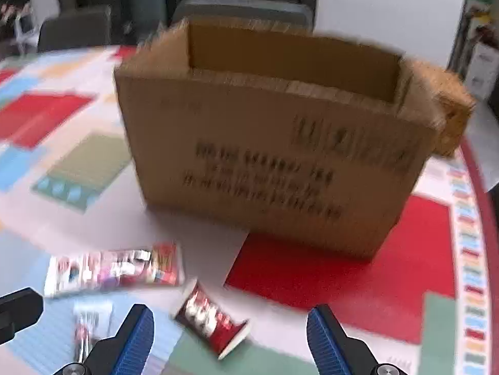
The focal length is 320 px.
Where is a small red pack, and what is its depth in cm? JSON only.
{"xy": [212, 320], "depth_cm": 21.7}
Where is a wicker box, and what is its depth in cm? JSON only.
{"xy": [453, 109], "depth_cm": 32.8}
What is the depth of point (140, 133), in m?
0.238
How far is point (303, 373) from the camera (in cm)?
20.6
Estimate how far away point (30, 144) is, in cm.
40.9
